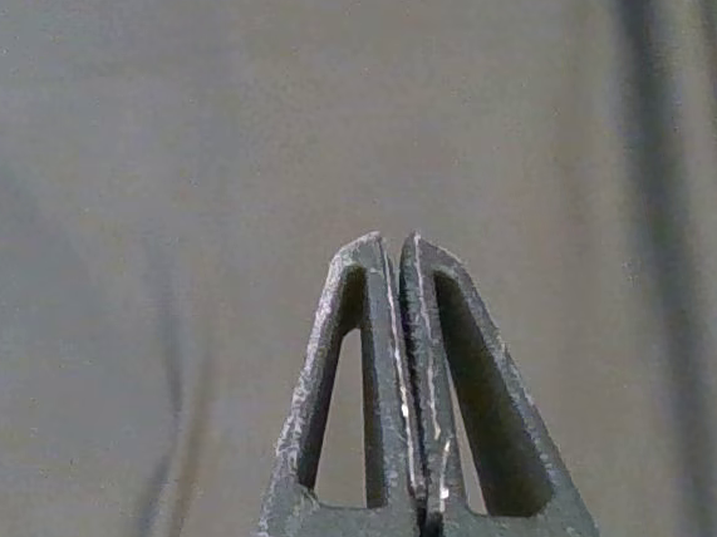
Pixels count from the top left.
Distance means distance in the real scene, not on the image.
[INFO] the spot at pixel column 42, row 515 to the spot at pixel column 550, row 63 dist: 21.2 centimeters
[INFO] depth at the spot at pixel column 683, row 45: 22.2 centimeters
[INFO] viewer distance to the spot at pixel column 550, row 63: 23.2 centimeters
[INFO] the spot at pixel column 310, row 43 distance from lens: 25.3 centimeters
[INFO] range offset the spot at pixel column 42, row 515 behind the spot at pixel column 648, row 420: 4.9 centimeters
[INFO] lens-to-spot at pixel column 319, row 94 distance: 24.9 centimeters
[INFO] the spot at pixel column 47, row 247 range from camera: 26.7 centimeters
